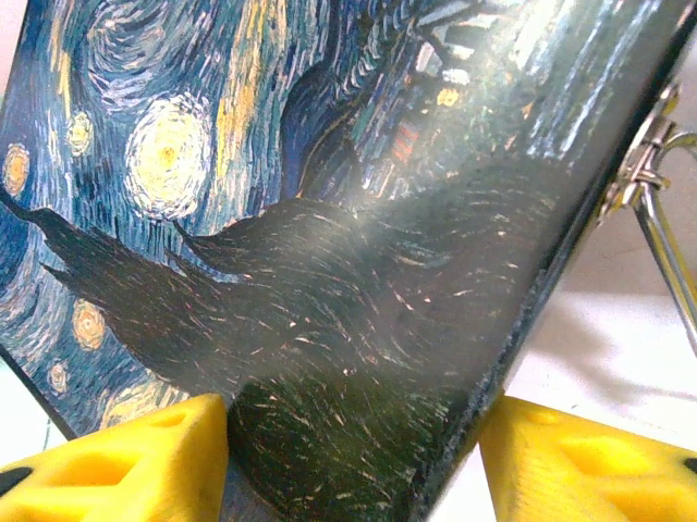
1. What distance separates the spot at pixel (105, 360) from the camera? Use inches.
Depth: 4.6 in.
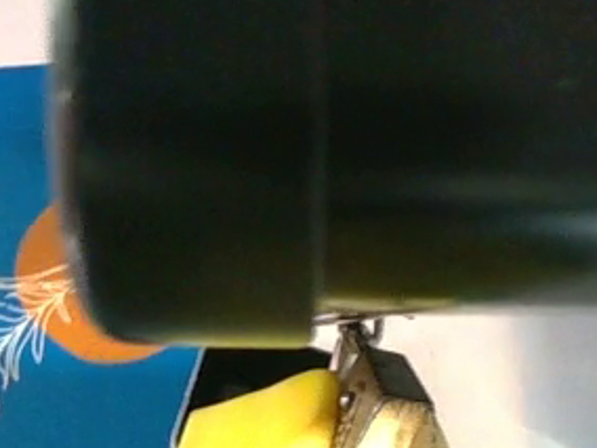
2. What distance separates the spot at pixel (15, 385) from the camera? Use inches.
Depth: 29.3 in.
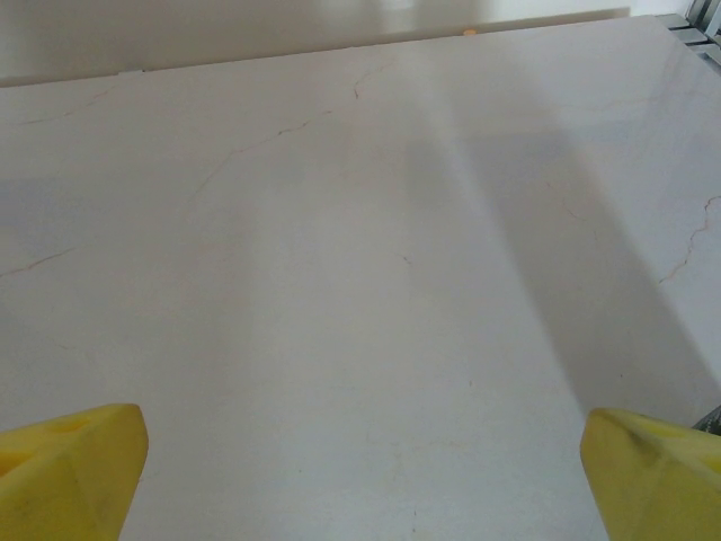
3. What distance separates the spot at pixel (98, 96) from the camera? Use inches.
Depth: 14.4 in.
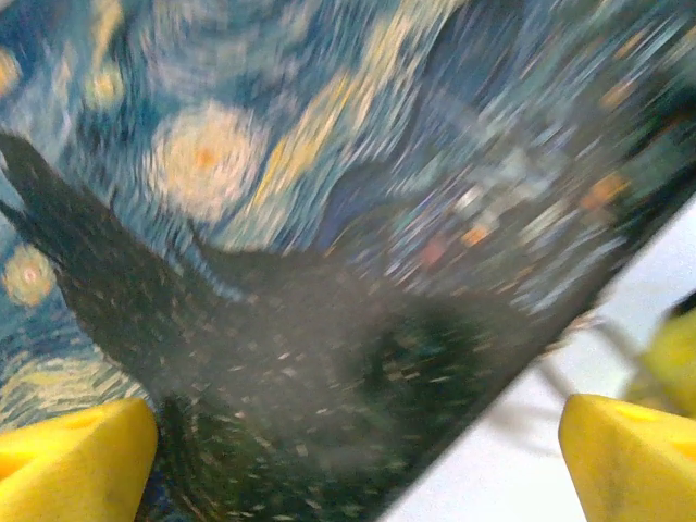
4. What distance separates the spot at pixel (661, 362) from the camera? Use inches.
Depth: 5.1 in.
